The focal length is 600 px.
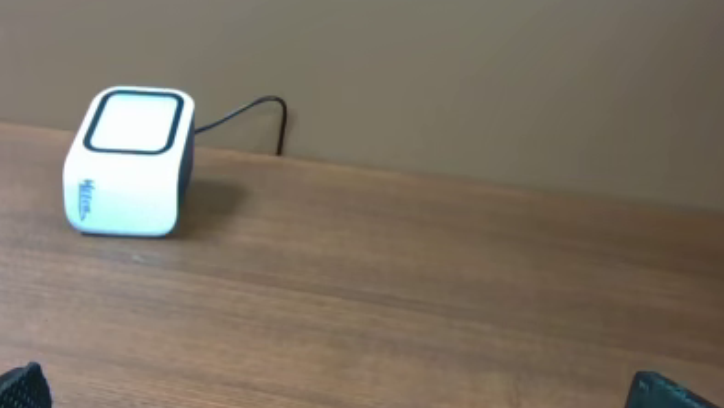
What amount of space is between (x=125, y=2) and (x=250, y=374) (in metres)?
0.42

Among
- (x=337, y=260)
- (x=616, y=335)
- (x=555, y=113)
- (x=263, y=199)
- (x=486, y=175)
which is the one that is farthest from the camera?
(x=486, y=175)

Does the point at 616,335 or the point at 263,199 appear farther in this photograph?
the point at 263,199

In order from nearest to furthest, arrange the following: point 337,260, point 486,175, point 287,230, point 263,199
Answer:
point 337,260, point 287,230, point 263,199, point 486,175

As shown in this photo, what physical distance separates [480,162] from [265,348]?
0.34 metres

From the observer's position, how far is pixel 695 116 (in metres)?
0.59

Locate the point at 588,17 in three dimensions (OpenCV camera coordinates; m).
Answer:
(0.210, -0.174, 0.555)

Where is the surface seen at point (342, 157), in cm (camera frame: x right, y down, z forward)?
(-2.2, -5.1, 64.6)

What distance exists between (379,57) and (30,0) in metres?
0.37

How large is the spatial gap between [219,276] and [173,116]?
0.15 m

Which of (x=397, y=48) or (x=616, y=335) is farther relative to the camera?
(x=397, y=48)

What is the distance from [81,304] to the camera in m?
0.40

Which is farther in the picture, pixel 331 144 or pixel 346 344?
pixel 331 144

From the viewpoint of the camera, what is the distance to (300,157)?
0.65 meters

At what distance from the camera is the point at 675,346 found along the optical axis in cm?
42.6

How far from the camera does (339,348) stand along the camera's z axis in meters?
0.39

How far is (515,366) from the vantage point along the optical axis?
390 millimetres

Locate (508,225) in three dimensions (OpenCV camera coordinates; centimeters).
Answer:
(13.5, 1.9, 56.1)

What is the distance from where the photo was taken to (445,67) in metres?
0.59

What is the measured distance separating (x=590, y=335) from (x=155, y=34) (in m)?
0.49

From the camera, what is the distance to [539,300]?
458 millimetres

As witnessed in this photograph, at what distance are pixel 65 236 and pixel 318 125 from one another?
275 mm

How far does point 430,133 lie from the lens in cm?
62.3
